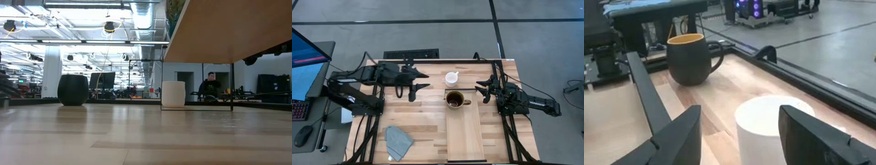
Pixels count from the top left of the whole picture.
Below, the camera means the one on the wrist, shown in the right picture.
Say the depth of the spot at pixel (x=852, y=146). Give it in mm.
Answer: about 71 millimetres
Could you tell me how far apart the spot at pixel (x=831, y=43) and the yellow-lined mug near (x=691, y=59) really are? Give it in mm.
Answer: about 3326 millimetres
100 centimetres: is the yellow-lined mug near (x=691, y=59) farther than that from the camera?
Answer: no
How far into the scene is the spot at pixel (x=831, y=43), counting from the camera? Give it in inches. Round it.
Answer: about 140 inches
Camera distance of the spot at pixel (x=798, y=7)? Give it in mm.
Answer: about 4913 millimetres
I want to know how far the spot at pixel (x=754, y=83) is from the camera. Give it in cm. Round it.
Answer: about 61 centimetres
